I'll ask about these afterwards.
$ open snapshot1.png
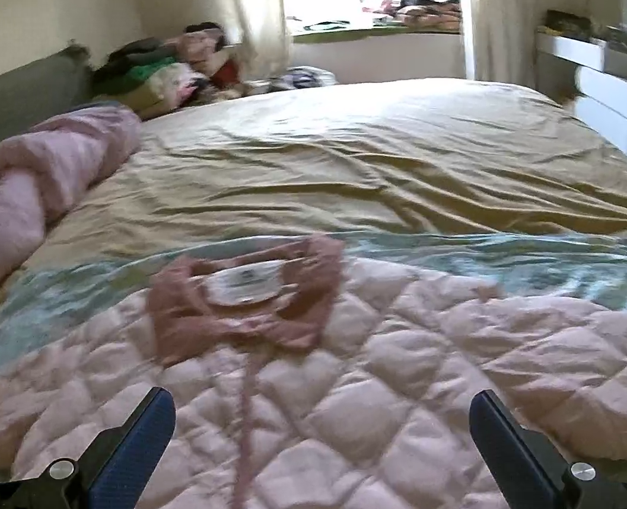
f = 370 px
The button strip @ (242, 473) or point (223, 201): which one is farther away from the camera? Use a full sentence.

Of the button strip @ (242, 473) and point (223, 201), the one sitting further away is point (223, 201).

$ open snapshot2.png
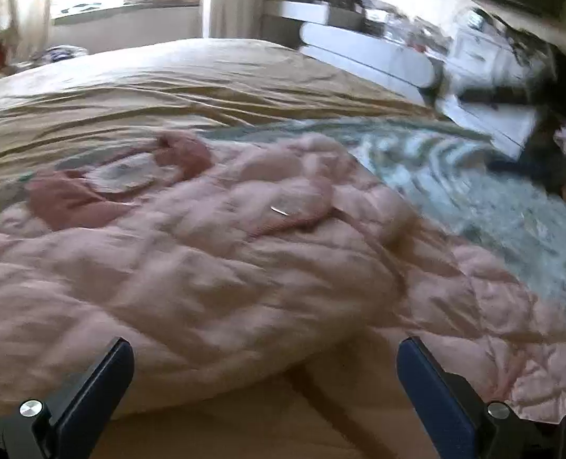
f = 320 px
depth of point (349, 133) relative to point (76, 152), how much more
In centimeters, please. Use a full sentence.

The depth of point (349, 133) exceeds that of point (76, 152) by 12.7cm.

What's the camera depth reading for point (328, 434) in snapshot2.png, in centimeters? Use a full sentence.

The distance from the camera to point (328, 434) in snapshot2.png is 16.4cm.

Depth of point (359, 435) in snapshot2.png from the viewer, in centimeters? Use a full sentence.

Looking through the camera, point (359, 435) in snapshot2.png is about 16.4cm away.

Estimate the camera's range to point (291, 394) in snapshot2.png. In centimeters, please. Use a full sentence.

Looking through the camera, point (291, 394) in snapshot2.png is about 18.5cm away.

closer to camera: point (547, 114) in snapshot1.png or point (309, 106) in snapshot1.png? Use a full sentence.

Of point (547, 114) in snapshot1.png and point (309, 106) in snapshot1.png, nearest the camera position is point (547, 114) in snapshot1.png.

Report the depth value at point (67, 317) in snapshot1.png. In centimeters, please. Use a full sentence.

Seen from the camera, point (67, 317) in snapshot1.png lies at a depth of 46.9cm.

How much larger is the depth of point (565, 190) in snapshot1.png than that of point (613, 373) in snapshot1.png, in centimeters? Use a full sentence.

From the camera, point (565, 190) in snapshot1.png is more distant than point (613, 373) in snapshot1.png by 30.8cm.

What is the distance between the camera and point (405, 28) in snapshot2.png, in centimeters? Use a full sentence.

The z-distance from the camera to point (405, 28) in snapshot2.png is 164.6cm.

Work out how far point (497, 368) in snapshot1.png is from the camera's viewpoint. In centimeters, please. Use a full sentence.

The scene depth at point (497, 368) in snapshot1.png is 26.1cm.

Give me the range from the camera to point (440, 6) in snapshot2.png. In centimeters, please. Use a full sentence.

The distance between the lens and point (440, 6) in snapshot2.png is 145.4cm.

